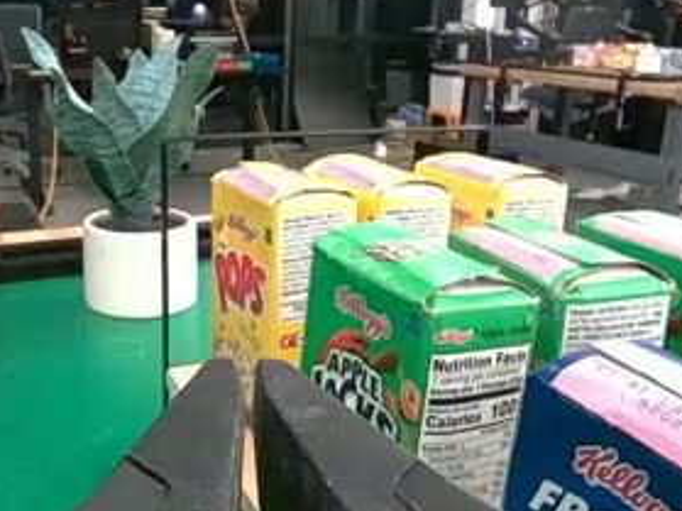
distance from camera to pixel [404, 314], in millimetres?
The camera is 249 millimetres from pixel [404, 314].
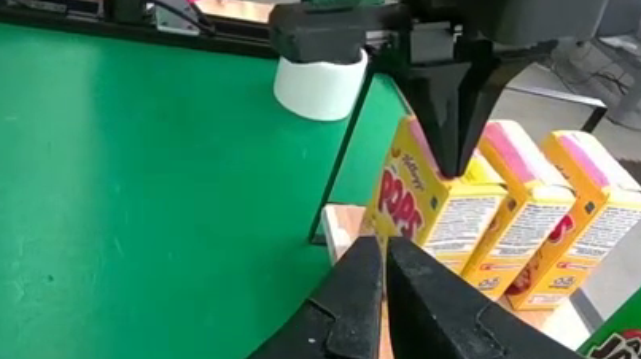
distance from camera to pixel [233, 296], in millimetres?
The camera is 391 millimetres from pixel [233, 296].
